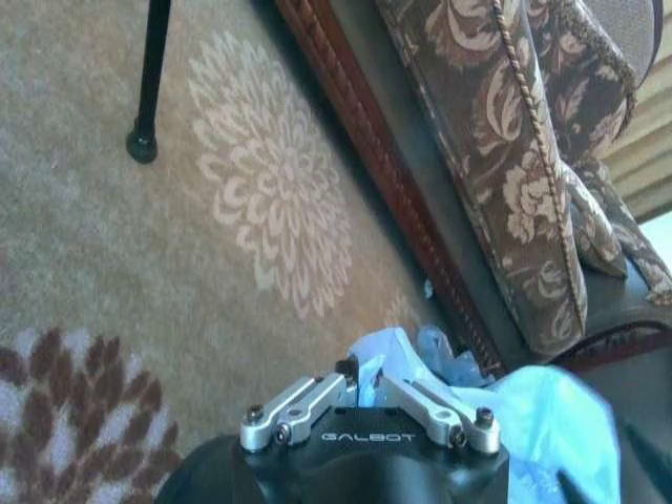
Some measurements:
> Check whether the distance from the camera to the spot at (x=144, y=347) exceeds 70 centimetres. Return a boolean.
false
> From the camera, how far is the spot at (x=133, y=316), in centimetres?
35.8
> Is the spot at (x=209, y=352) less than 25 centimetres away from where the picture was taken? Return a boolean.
false
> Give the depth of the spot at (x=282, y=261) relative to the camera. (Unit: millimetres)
595
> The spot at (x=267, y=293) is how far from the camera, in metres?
0.541
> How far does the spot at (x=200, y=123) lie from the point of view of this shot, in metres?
0.515
